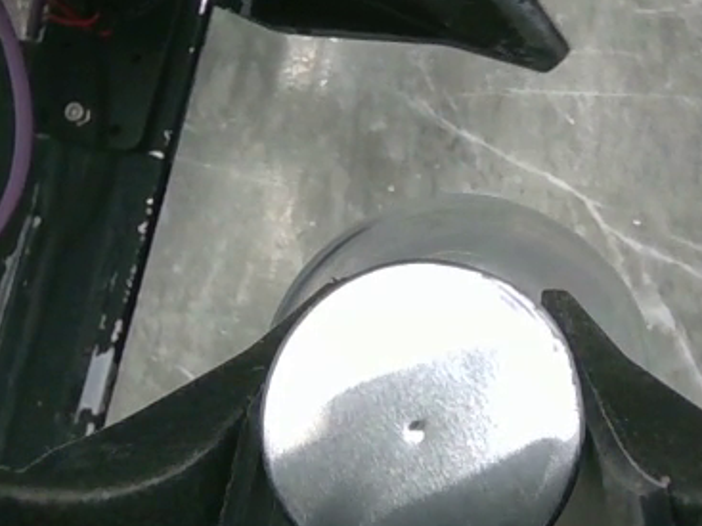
Query: Is pixel (117, 396) out past 20 centimeters from the camera? Yes or no?
Result: yes
Query: how far is it pixel (657, 4) to pixel (117, 396)
[centimetres] Reply in plain English.
Result: I'd say 34.5 centimeters.
Query: Camera-wise, pixel (387, 92) or pixel (305, 372), which is closer? Reply in plain English.
Result: Pixel (305, 372) is nearer.
Query: What's the depth to pixel (699, 226) (centimetres)? Reply in plain English.
Result: I'd say 39.7 centimeters.
Query: Between pixel (305, 372) and pixel (387, 92), what's the distance (centimetres)? Reply in plain English.
Result: I'd say 35.7 centimeters.
Query: I need to know: is pixel (657, 4) over 80 centimeters from the camera? Yes or no?
Result: no
Query: Say the depth of pixel (691, 58). [centimetres] Reply in plain English.
Result: Estimated at 40.5 centimeters.
